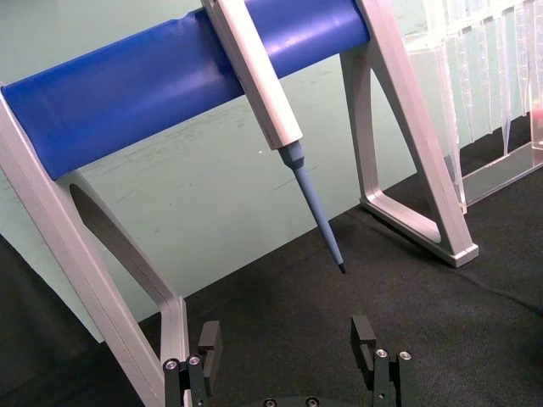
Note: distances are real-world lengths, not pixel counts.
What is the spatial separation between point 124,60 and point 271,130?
11.5 centimetres

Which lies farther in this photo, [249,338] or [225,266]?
[225,266]

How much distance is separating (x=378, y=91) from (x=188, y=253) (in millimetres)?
551

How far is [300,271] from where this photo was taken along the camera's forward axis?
1.223 feet

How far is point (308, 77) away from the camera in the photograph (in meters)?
0.685

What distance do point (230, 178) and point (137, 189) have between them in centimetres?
18.1

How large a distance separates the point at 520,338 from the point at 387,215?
0.181 meters

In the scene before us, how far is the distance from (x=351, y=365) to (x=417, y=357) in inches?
1.87

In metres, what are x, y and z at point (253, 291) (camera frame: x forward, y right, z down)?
(0.375, -0.022, 0.104)

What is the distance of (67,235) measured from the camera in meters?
0.227

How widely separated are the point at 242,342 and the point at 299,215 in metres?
0.471

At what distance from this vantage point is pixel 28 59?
53.0 centimetres

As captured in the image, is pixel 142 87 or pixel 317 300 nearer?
pixel 142 87

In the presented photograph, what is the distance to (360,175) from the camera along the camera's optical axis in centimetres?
40.6

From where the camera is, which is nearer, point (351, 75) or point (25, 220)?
point (351, 75)

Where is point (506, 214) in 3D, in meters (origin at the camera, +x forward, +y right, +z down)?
(0.325, 0.230, 0.016)

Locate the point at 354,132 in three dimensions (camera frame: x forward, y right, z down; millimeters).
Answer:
(367, 89, -72)

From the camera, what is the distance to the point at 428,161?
10.81 inches

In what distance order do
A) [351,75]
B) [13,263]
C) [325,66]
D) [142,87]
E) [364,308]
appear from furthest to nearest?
[325,66], [13,263], [351,75], [364,308], [142,87]

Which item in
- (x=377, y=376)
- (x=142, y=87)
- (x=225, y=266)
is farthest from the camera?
(x=225, y=266)

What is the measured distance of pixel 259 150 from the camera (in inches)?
27.20

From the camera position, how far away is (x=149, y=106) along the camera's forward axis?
0.779ft

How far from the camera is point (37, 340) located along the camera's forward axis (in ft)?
1.829
